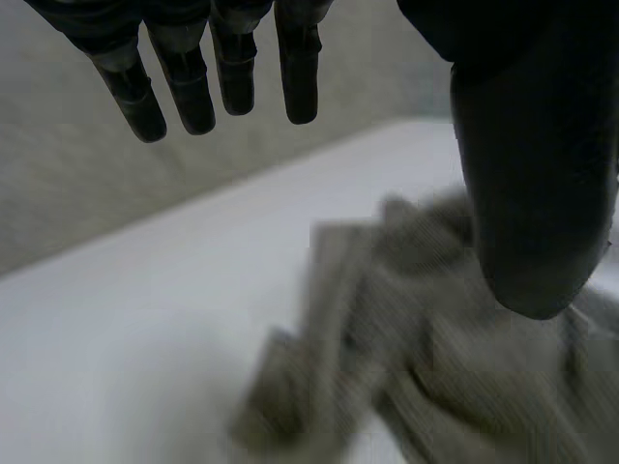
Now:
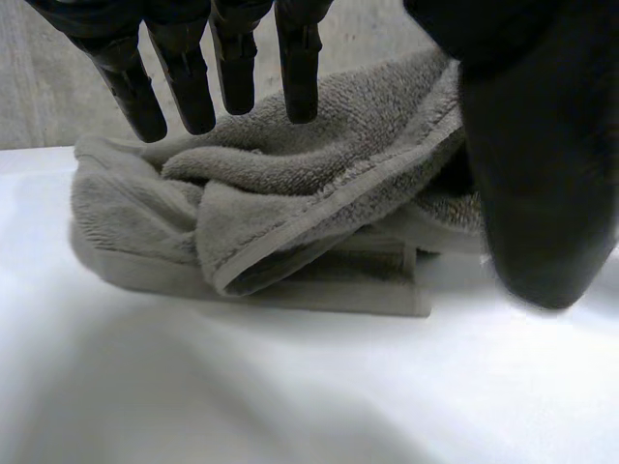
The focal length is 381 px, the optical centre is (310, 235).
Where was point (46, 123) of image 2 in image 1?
[169, 192]
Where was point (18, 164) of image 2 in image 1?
[166, 235]
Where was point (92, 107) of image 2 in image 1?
[198, 169]
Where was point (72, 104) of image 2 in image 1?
[184, 172]
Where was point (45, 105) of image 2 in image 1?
[166, 179]
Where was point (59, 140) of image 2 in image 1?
[180, 202]
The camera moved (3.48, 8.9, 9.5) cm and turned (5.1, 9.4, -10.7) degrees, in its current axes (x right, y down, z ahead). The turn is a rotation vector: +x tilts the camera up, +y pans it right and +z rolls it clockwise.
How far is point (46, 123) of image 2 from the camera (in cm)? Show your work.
Same point in image 1: (169, 192)
Lens distortion: small
Without the rotation = (169, 192) rotated by (-5.1, -9.4, 10.7) degrees = (103, 191)
Parallax in y = 191 − 123 = 68 px
Pixels from centre = 191 − 235 = -44 px
Depth = (focal length × move down − pixels from centre × move ahead) / parallax = (381 × 8.9 − (-44) × 9.5) / 68 = (3390.9 − (-418)) / 68 = 3808.9 / 68 = 56.0 cm
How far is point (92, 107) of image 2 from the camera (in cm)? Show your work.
Same point in image 1: (198, 169)
Lens distortion: small
Without the rotation = (198, 169) rotated by (-5.1, -9.4, 10.7) degrees = (141, 174)
Parallax in y = 174 − 107 = 67 px
Pixels from centre = 174 − 235 = -61 px
Depth = (focal length × move down − pixels from centre × move ahead) / parallax = (381 × 8.9 − (-61) × 9.5) / 67 = (3390.9 − (-579.5)) / 67 = 3970.4 / 67 = 59.3 cm
